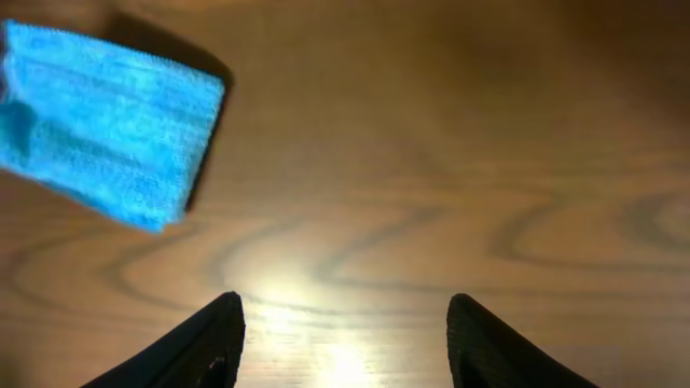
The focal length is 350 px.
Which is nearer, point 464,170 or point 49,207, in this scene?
point 464,170

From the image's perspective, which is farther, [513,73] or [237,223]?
[237,223]

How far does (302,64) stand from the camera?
0.279m

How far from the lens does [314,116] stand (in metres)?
0.279

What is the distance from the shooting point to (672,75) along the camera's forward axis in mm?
242

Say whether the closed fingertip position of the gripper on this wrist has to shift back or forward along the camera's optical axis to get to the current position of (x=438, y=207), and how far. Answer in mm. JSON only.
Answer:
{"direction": "forward", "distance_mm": 173}

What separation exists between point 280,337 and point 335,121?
0.602 feet

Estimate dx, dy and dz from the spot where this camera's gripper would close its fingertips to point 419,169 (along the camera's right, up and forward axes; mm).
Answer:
(60, 52, 174)

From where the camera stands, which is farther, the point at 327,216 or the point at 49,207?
the point at 49,207

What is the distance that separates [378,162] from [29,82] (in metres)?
0.267

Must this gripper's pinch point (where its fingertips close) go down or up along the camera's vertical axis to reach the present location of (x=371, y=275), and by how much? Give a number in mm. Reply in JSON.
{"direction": "down", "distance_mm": 31}

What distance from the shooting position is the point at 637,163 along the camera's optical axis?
247 millimetres

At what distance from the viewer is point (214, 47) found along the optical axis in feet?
0.948

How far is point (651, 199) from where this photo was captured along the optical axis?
0.247 metres

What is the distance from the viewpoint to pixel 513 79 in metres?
0.257

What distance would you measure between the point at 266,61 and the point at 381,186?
0.137 meters

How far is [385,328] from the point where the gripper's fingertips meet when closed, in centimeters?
20.0

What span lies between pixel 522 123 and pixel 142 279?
0.338 meters

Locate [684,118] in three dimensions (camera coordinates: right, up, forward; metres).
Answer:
(0.239, 0.052, 0.242)

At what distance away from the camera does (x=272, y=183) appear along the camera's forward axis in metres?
0.286

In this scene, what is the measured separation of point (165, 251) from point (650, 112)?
15.39 inches

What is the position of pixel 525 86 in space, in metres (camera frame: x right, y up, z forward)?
(0.135, 0.078, 0.256)

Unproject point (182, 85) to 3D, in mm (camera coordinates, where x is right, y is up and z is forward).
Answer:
(-119, 80, 261)

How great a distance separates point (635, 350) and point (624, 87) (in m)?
0.190

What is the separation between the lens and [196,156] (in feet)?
0.906
